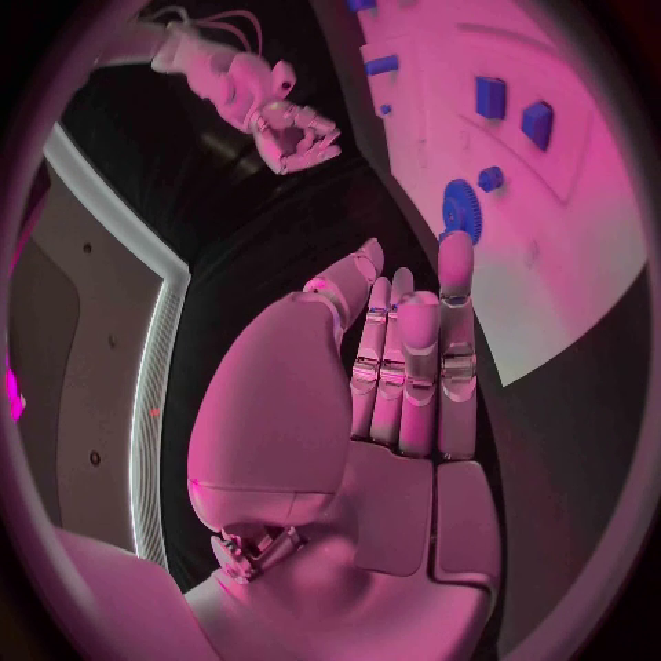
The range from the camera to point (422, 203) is 28.4 centimeters.
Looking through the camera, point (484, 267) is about 16.7 centimeters away.
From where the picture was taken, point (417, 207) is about 30.6 centimeters away.
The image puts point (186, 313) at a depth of 124.7 centimeters.
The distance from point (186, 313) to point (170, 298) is 38.4 centimeters.
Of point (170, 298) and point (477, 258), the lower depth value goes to point (477, 258).
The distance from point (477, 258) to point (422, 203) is 15.9 centimeters.
